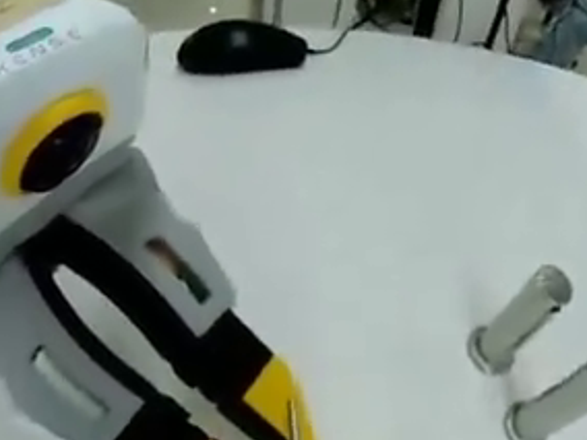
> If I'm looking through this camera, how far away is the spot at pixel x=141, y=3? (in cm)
242.4 centimetres
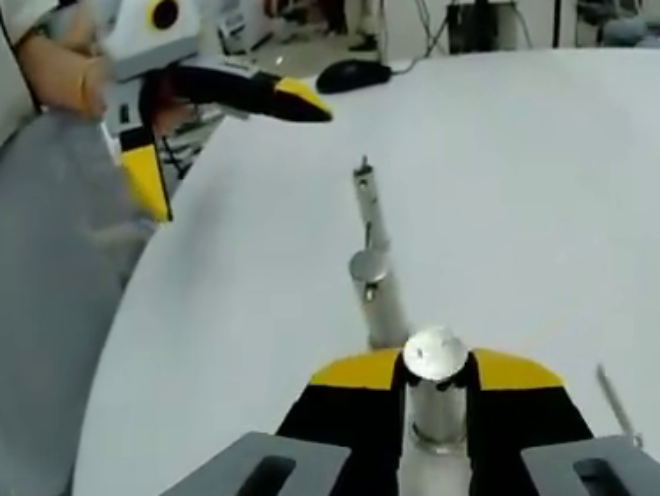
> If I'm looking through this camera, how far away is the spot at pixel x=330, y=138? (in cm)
39.4 centimetres
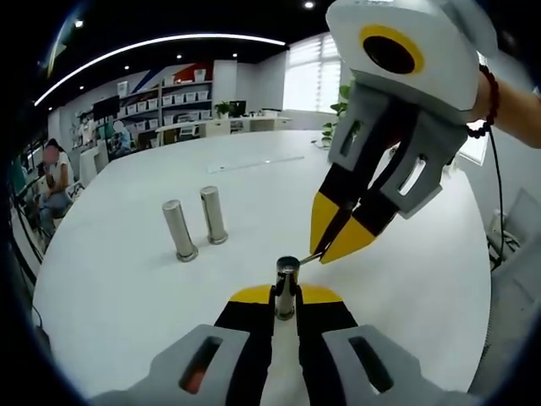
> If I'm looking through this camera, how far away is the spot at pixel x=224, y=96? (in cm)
425.6 centimetres
